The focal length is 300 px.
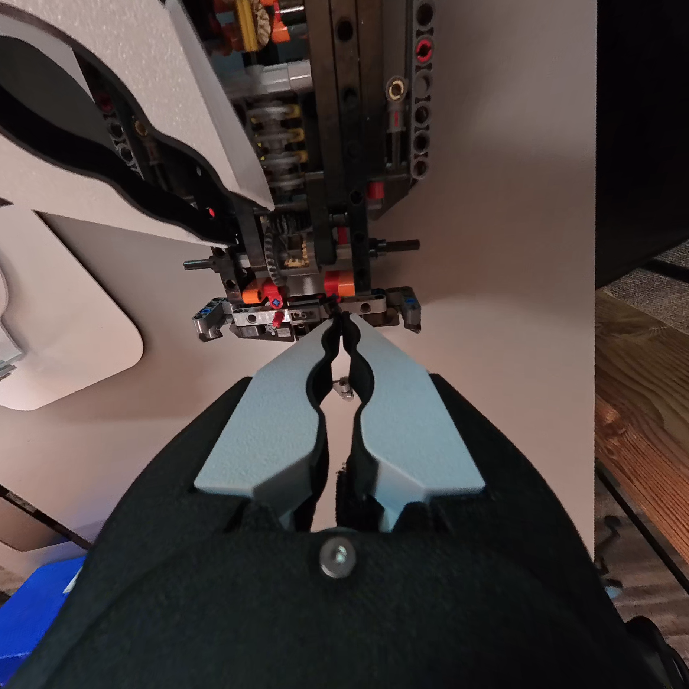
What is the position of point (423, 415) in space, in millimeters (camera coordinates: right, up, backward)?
(21, -19, -80)

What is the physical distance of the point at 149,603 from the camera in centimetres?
4.3

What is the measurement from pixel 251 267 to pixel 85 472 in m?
0.315

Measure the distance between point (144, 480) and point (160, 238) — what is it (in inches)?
6.74

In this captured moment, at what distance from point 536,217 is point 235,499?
205 millimetres

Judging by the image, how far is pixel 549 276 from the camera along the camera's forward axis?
0.632 ft

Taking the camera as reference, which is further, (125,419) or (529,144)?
(125,419)

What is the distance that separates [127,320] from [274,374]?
17.8cm

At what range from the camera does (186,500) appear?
0.198 ft

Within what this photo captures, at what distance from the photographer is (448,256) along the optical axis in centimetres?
18.8

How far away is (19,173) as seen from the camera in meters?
0.077

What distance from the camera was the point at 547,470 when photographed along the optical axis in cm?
28.4

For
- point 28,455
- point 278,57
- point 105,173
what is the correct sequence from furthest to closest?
point 28,455
point 278,57
point 105,173

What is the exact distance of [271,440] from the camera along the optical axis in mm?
73

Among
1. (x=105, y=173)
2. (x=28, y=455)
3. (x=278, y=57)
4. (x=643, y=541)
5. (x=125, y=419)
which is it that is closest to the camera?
(x=105, y=173)

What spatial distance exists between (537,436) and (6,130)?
1.113 feet

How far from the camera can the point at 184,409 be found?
0.257m

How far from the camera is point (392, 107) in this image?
108mm

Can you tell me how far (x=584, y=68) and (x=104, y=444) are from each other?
430 millimetres

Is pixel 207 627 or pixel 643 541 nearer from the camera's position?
pixel 207 627

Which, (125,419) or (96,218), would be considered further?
(125,419)

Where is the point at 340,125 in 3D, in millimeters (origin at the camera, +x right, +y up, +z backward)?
(-2, 80, -110)

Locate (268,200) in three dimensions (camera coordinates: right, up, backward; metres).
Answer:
(-0.030, 0.056, -0.117)
